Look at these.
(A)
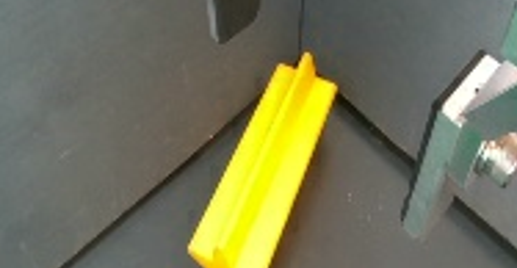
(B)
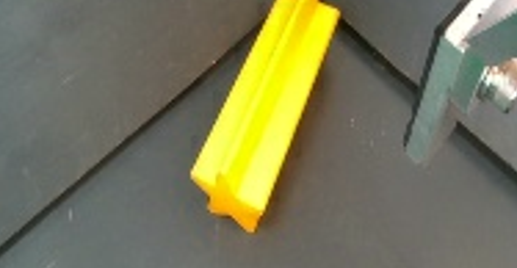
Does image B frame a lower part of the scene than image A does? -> Yes
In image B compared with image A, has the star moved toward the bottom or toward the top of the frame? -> Toward the top
